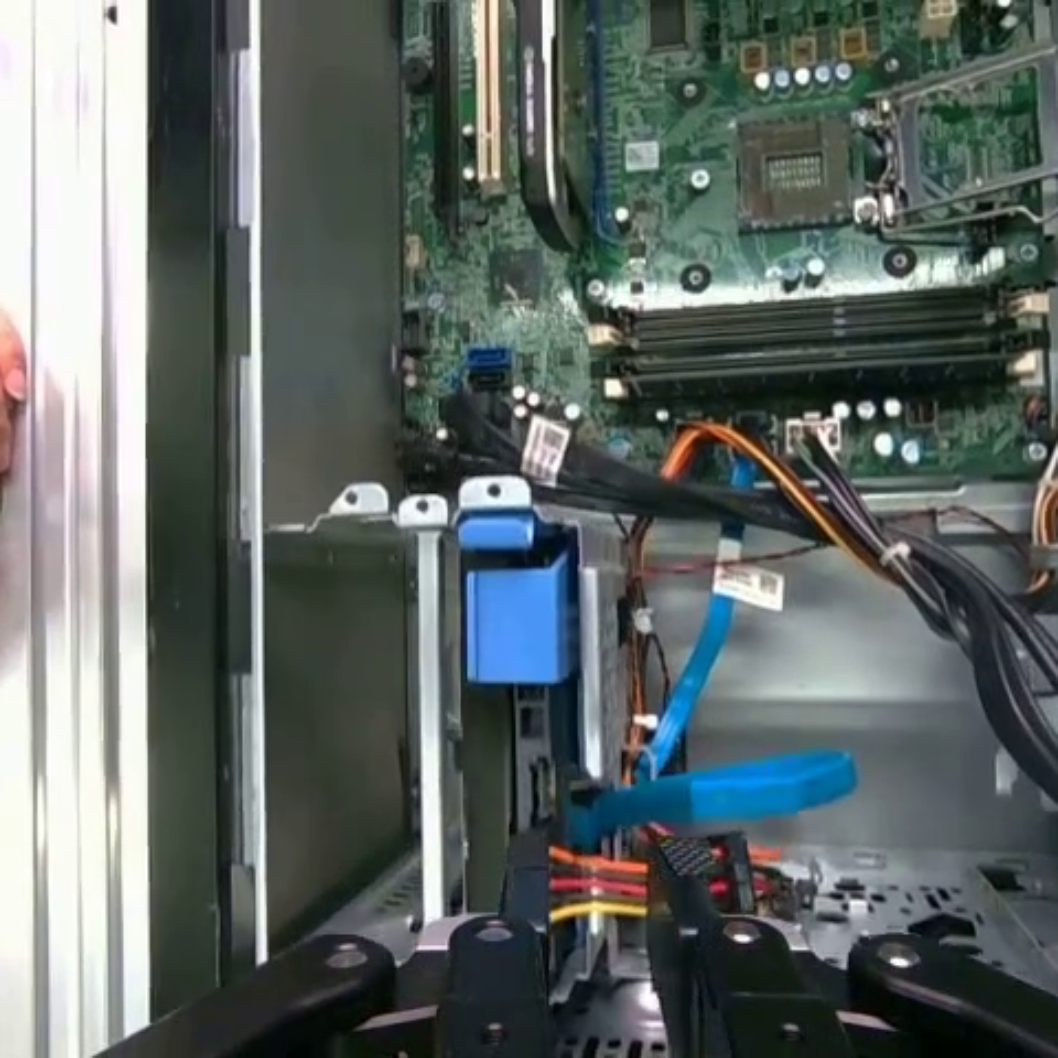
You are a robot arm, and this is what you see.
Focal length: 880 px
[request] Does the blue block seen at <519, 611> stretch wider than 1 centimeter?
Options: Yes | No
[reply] Yes
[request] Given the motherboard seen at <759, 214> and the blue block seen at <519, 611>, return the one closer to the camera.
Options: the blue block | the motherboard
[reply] the blue block
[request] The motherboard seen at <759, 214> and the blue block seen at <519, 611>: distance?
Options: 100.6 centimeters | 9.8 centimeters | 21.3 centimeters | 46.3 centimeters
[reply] 21.3 centimeters
